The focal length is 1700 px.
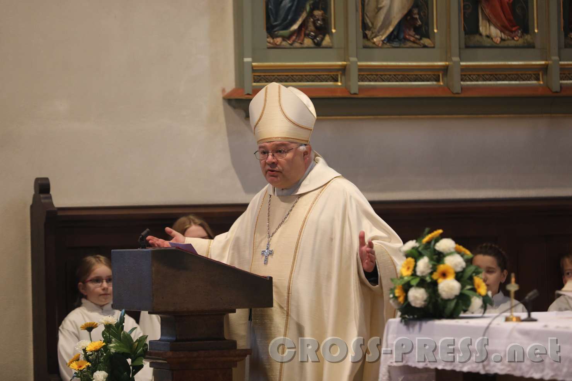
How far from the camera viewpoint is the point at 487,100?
1421 cm

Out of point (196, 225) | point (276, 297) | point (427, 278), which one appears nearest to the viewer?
point (427, 278)

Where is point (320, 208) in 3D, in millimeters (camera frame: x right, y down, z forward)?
(207, 105, 10039)

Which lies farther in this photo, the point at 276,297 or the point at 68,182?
the point at 68,182

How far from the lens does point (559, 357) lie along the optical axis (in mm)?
6320

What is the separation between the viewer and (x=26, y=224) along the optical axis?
43.9ft

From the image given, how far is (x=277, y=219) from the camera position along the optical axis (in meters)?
10.5

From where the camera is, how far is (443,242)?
293 inches

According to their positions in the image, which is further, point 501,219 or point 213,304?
point 501,219

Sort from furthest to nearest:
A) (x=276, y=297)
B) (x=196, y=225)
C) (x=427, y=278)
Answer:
(x=196, y=225) → (x=276, y=297) → (x=427, y=278)

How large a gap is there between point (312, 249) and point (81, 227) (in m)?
3.77

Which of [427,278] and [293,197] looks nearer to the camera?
[427,278]

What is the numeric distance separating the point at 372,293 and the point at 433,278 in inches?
100

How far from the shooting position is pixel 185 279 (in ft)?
26.9

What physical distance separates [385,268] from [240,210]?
437cm

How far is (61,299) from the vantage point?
42.0 ft

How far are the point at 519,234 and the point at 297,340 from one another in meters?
4.72

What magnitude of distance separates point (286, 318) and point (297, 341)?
0.53ft

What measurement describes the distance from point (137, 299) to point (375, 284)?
188 cm

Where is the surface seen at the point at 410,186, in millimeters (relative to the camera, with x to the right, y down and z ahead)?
(1044, -32, 14203)

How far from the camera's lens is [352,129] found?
14133 millimetres

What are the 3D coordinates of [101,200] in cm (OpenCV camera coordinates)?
(-148, 8, 1354)

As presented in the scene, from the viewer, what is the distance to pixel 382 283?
9.28 meters
